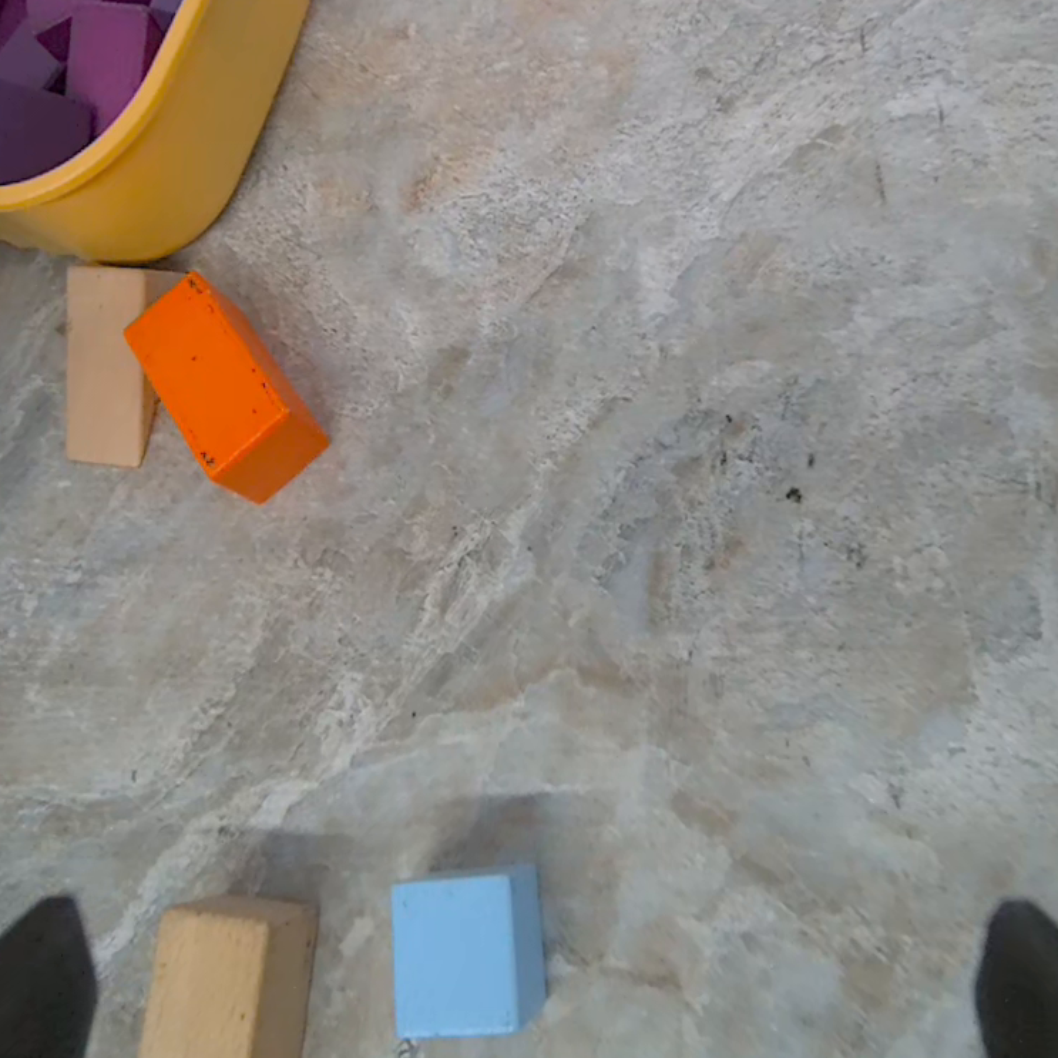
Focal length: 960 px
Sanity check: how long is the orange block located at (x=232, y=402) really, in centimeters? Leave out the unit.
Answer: 6.8
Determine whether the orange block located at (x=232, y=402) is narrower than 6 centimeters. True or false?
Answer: true
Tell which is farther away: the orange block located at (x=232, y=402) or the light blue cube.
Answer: orange block
